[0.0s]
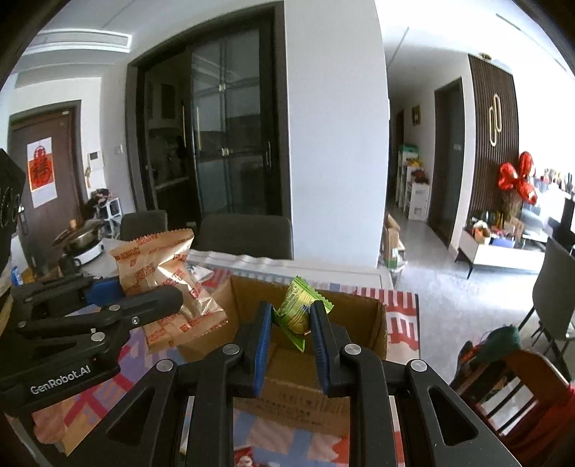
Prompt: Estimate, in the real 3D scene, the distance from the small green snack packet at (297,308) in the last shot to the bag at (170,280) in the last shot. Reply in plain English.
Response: The bag at (170,280) in the last shot lies at a distance from the small green snack packet at (297,308) in the last shot of about 0.08 m.

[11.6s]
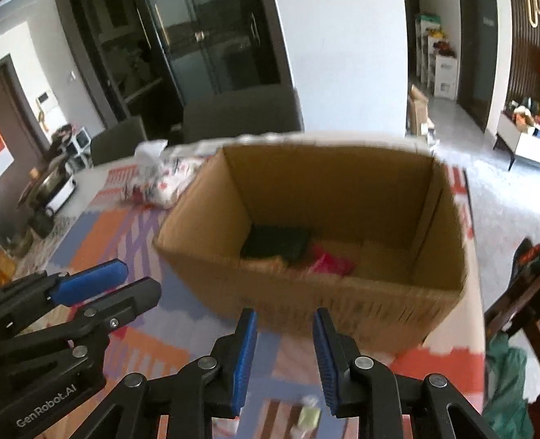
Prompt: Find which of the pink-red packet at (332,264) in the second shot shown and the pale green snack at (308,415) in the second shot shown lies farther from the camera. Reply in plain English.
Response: Seen from the camera, of the pink-red packet at (332,264) in the second shot shown and the pale green snack at (308,415) in the second shot shown the further one is the pink-red packet.

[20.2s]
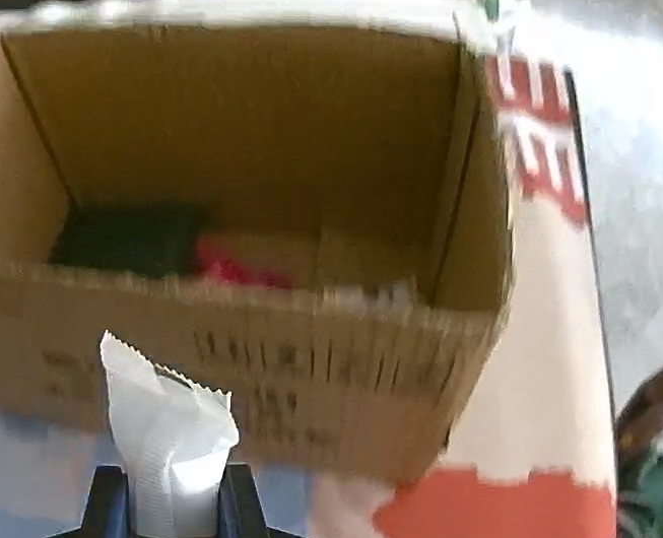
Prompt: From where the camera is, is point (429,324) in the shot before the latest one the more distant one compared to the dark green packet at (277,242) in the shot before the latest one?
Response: No

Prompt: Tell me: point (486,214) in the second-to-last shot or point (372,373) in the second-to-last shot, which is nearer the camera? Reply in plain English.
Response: Of point (486,214) in the second-to-last shot and point (372,373) in the second-to-last shot, the camera is closer to point (372,373) in the second-to-last shot.

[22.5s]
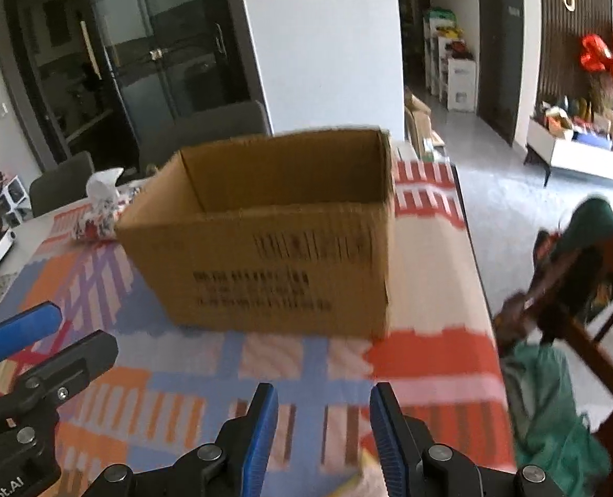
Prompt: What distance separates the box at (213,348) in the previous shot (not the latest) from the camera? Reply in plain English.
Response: Along the camera's viewing axis, the box at (213,348) in the previous shot (not the latest) is 0.20 m out.

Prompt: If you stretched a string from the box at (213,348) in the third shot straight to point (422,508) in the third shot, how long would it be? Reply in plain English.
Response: The vector from the box at (213,348) in the third shot to point (422,508) in the third shot has a length of 0.15 m.

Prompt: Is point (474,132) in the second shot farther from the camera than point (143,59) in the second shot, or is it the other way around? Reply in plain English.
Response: Looking at point (474,132) in the second shot and point (143,59) in the second shot, the one further back is point (143,59) in the second shot.

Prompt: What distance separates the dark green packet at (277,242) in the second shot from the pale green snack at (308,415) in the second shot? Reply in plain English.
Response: The estimated distance from the pale green snack at (308,415) in the second shot to the dark green packet at (277,242) in the second shot is 0.21 m.

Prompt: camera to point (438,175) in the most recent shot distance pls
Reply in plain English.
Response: Relative to the camera, point (438,175) in the most recent shot sits at a depth of 0.51 m.

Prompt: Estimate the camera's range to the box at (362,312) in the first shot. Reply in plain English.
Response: The box at (362,312) in the first shot has a depth from the camera of 0.28 m.

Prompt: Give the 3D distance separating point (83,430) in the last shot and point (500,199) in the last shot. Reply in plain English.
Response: Measured point to point, point (83,430) in the last shot and point (500,199) in the last shot are 2.06 m apart.

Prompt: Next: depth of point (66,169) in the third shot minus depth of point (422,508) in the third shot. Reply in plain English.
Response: Measured from the camera, point (66,169) in the third shot sits behind point (422,508) in the third shot by 0.06 m.

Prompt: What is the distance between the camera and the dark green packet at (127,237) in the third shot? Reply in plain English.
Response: The dark green packet at (127,237) in the third shot sits 0.35 m from the camera.

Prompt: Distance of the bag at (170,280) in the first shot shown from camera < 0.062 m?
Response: No

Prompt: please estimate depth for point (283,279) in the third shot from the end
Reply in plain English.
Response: Point (283,279) in the third shot from the end is at a depth of 0.15 m.

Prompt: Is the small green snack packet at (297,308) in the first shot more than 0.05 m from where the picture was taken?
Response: Yes

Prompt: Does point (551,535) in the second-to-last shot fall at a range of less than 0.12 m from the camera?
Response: No

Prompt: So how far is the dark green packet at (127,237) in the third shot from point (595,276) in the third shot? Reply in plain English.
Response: Straight-line distance, the dark green packet at (127,237) in the third shot to point (595,276) in the third shot: 0.30 m.

